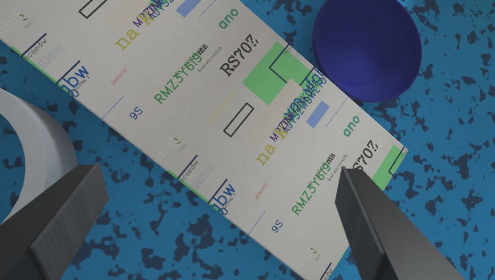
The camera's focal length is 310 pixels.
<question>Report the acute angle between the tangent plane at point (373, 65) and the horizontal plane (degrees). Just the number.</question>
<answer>0</answer>
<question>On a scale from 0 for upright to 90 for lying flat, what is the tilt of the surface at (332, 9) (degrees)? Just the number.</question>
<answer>38</answer>
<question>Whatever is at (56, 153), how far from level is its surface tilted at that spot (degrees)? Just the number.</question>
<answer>90</answer>
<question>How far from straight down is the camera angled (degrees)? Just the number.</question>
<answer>15</answer>
